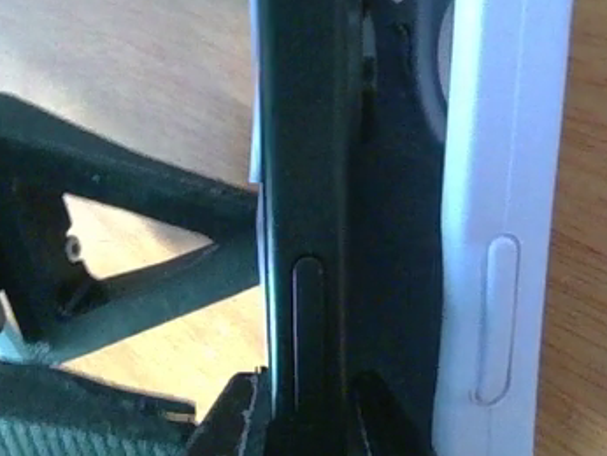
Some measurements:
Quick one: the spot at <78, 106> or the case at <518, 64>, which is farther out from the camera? The spot at <78, 106>
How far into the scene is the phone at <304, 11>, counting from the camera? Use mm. Approx. 56 millimeters
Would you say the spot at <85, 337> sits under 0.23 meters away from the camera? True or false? True
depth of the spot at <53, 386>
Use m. Approx. 0.090 meters
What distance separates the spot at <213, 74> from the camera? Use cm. Approx. 15.8 centimeters
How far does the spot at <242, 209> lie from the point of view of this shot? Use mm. Approx. 143 millimeters
